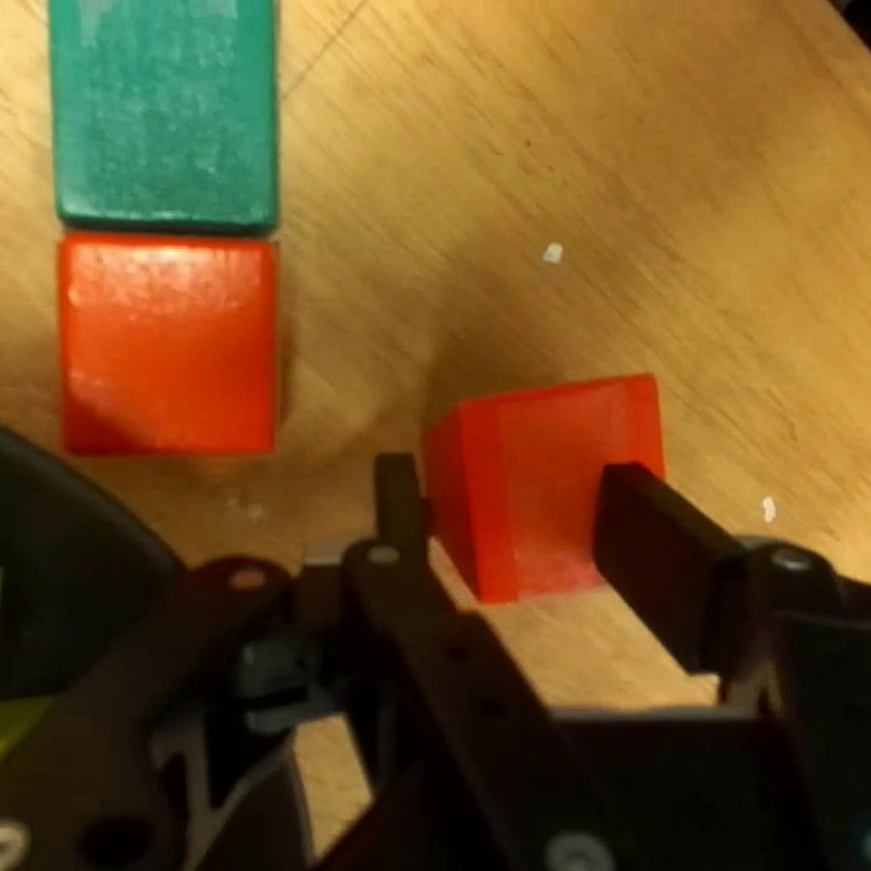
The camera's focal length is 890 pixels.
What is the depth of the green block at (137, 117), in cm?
14.7
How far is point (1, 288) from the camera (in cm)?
17.0
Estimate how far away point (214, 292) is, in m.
0.153
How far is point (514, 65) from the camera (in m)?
0.190
